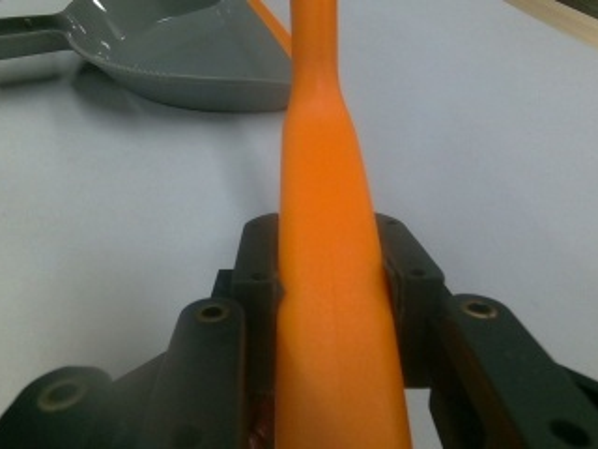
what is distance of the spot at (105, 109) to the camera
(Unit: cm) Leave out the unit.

24.0

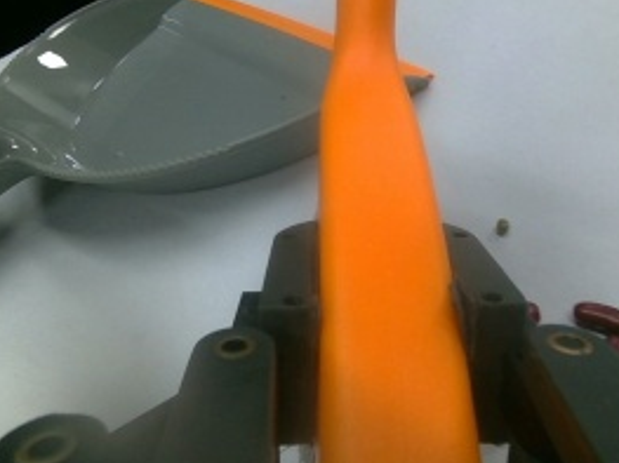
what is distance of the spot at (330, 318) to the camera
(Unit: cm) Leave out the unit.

7.9

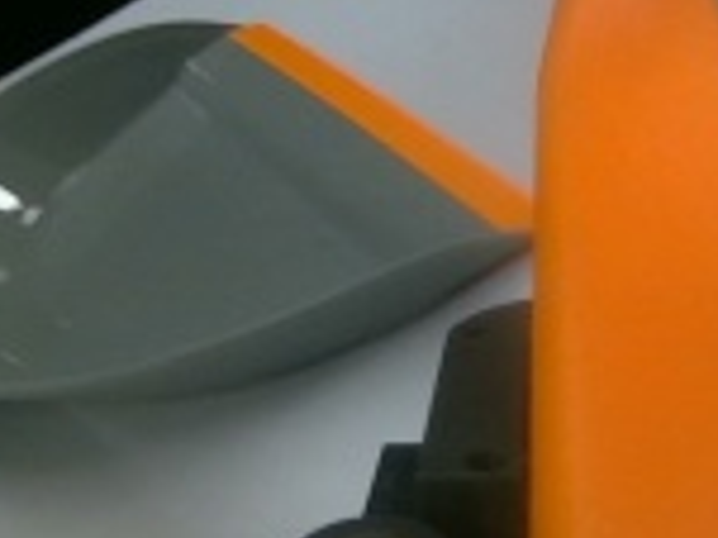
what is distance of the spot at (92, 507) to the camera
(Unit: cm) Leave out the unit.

25.2

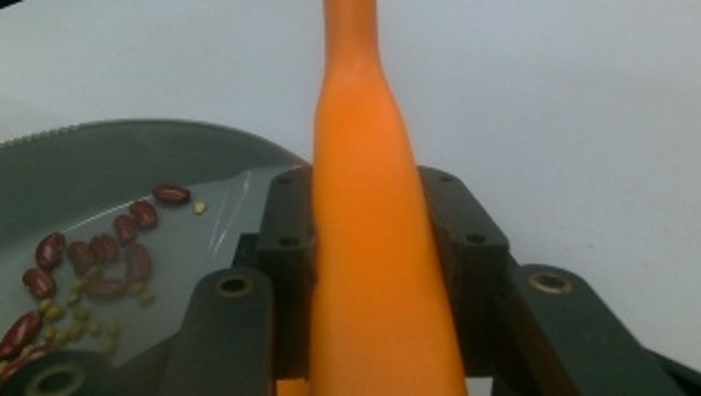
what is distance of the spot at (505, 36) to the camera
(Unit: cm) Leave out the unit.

28.6

